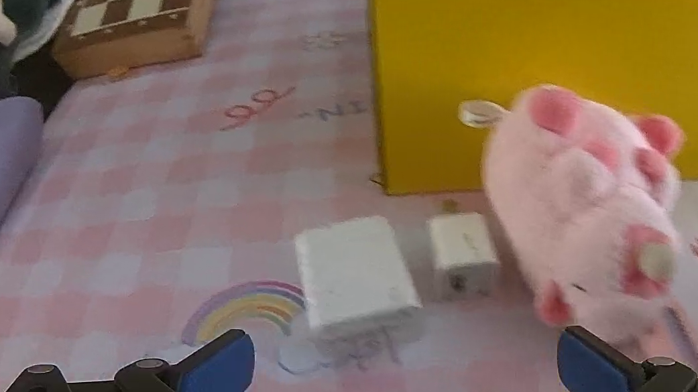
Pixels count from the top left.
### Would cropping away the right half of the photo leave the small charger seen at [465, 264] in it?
no

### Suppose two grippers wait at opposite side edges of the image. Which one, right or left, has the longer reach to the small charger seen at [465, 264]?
left

